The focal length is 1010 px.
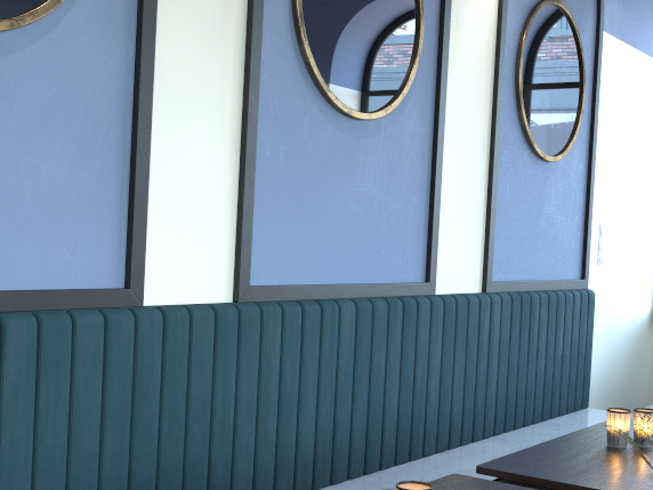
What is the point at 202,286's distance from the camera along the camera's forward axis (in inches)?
130

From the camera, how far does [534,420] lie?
5.24m

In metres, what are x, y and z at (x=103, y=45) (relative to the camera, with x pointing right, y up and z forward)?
(-0.63, 0.56, 2.93)

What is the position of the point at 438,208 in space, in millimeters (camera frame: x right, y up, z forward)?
(495, 161, 4431)

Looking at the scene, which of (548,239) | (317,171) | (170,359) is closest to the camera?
(170,359)

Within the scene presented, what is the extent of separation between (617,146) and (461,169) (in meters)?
1.98

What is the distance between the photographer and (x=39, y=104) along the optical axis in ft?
9.08

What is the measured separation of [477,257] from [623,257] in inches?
78.8

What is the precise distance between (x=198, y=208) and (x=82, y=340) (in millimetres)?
638

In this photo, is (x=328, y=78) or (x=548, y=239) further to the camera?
(x=548, y=239)

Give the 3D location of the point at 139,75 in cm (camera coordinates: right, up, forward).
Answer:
(-54, 49, 301)

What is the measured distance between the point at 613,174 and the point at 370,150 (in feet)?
8.80

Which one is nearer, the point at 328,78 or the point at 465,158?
the point at 328,78

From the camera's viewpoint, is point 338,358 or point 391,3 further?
point 391,3

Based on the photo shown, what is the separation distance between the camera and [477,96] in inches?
186

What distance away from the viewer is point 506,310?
4.90 metres

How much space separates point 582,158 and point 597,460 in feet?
10.1

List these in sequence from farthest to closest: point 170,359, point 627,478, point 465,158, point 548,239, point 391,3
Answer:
point 548,239
point 465,158
point 391,3
point 170,359
point 627,478

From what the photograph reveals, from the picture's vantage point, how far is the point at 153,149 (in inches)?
122

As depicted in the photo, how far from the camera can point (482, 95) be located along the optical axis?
4751 millimetres

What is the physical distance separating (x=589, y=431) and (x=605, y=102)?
304 centimetres

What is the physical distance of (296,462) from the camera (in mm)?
3619

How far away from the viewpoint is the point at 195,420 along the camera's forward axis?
10.5 ft
